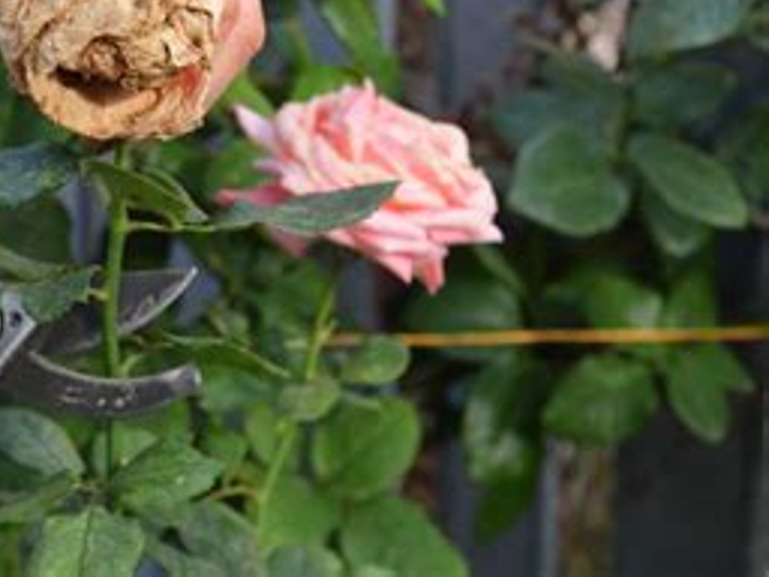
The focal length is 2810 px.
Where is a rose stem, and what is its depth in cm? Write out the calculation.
Location: (112, 293)
Opposite edges: (109, 470), (118, 145)
Size in pixels = sqrt((118 - 109)^2 + (470 - 145)^2) = 325 px
True size: about 10.9 cm
Depth = focal length * true size / size in pixels = 2810 * 10.9 / 325 = 94.2 cm
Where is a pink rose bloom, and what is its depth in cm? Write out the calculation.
Location: (376, 157)
Opposite edges: (235, 112), (500, 232)
Size in pixels = sqrt((500 - 235)^2 + (232 - 112)^2) = 291 px
True size: about 11.0 cm
Depth = focal length * true size / size in pixels = 2810 * 11.0 / 291 = 106.2 cm
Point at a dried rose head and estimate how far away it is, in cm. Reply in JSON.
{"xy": [118, 22], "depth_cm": 81.5}
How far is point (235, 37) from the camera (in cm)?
89.2
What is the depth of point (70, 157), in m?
0.925
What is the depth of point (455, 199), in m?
1.063
